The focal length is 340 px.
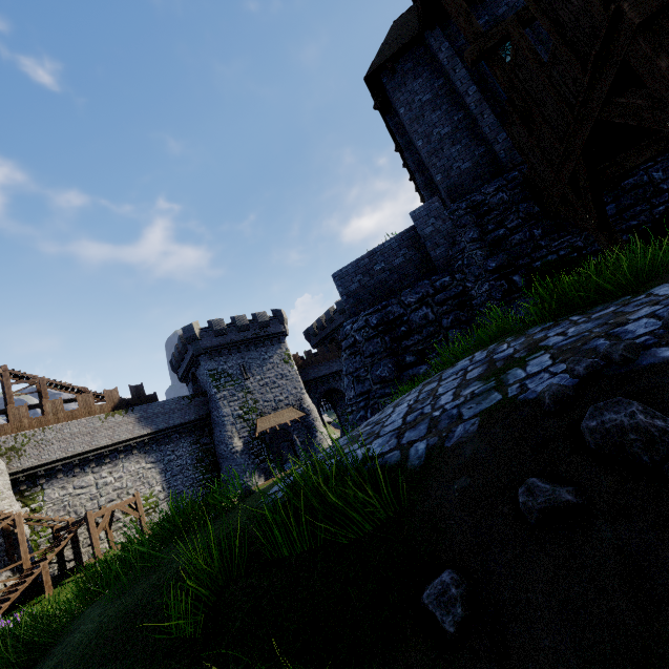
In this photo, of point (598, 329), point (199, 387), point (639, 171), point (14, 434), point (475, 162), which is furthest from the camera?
point (199, 387)

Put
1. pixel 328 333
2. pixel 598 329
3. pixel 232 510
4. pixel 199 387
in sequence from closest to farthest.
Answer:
pixel 598 329 → pixel 232 510 → pixel 199 387 → pixel 328 333

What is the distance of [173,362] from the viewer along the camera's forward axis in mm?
39820

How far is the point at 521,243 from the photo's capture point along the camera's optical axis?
9.53 m

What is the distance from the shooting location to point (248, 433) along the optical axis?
33.3 m

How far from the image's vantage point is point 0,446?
74.2 ft

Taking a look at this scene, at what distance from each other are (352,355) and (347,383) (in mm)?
906

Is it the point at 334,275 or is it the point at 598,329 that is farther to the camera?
the point at 334,275

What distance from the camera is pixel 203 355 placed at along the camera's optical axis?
3415 cm

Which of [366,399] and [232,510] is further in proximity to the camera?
[366,399]

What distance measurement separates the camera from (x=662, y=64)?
363cm

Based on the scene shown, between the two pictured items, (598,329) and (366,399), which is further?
(366,399)

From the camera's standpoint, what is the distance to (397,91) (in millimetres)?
12280

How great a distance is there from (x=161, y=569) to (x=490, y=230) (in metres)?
10.6

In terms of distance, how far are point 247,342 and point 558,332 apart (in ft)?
116

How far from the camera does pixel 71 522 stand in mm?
20586

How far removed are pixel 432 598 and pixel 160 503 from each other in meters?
33.0

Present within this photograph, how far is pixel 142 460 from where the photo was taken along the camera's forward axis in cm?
2845

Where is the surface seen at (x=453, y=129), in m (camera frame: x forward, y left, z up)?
(11.40, -4.00, 6.91)

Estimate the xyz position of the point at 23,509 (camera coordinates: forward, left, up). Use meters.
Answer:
(22.43, 20.85, -11.78)

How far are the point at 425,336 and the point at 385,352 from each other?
4.08 feet

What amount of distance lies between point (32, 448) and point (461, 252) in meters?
30.5

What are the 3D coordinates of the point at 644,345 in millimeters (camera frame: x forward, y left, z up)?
(2061, -1894, -67)
